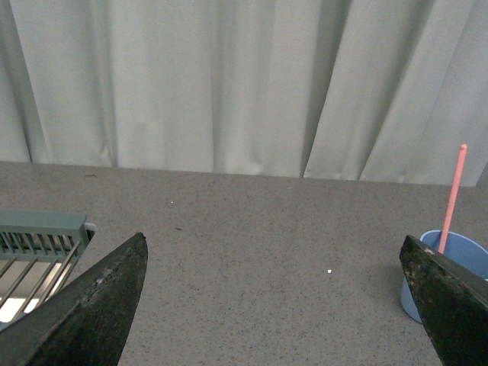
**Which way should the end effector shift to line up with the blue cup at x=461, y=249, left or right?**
right

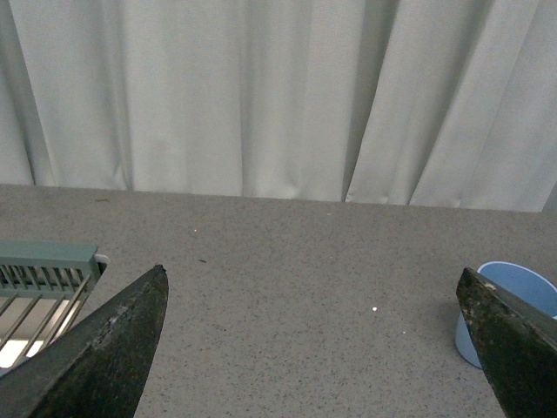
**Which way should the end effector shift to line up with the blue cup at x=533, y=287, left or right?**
right

